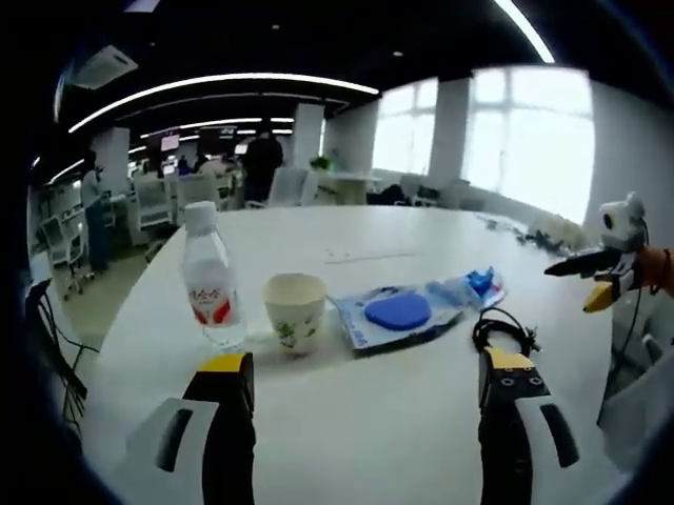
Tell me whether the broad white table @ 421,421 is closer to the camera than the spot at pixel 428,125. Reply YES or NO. YES.
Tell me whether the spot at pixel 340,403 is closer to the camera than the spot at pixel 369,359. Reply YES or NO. YES.
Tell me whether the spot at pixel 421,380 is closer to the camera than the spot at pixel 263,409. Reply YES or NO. NO.
